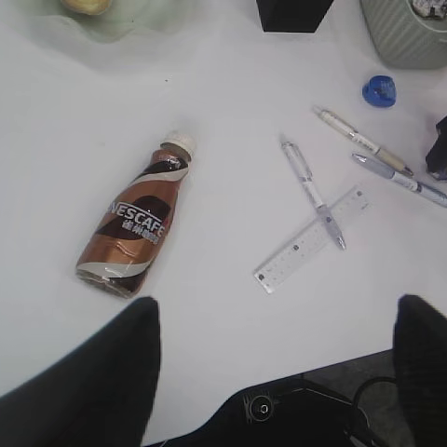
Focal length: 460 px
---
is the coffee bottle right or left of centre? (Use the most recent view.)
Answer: left
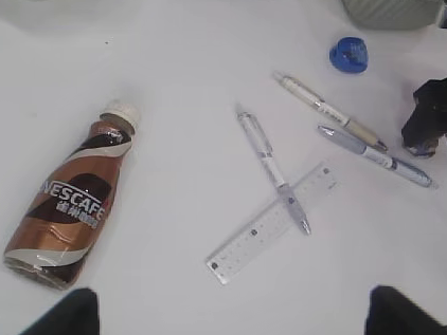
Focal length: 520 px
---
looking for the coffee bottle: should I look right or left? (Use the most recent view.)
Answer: left
